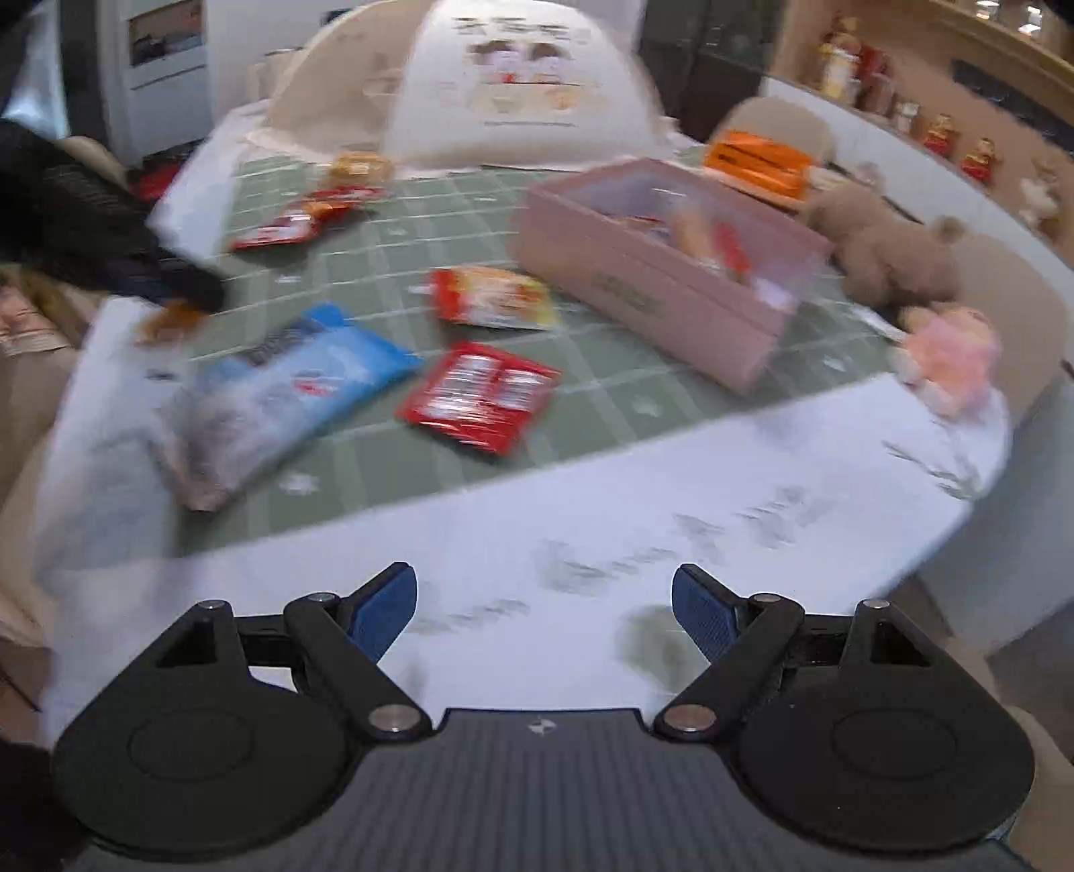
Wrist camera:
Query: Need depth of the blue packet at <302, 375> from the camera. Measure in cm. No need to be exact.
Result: 27 cm, roughly.
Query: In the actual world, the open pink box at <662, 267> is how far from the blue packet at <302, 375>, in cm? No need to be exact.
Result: approx 23 cm
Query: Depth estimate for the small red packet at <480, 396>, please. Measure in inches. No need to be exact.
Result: 11 in from the camera.
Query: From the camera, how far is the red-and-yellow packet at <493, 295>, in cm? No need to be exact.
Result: Approximately 33 cm.
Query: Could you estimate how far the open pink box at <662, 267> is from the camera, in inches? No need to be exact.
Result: The depth is 12 in.
